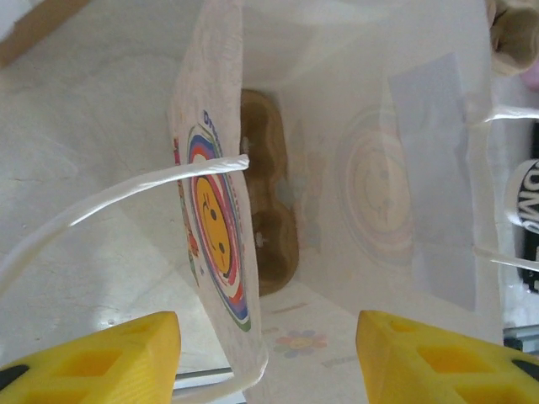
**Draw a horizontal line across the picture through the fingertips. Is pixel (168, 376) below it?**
yes

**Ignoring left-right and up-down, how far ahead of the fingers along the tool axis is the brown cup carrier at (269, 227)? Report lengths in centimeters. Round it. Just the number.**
25

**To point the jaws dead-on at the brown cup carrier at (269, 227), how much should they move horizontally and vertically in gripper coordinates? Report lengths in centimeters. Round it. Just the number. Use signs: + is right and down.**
(1, 11)

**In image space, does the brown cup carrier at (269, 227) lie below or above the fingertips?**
above

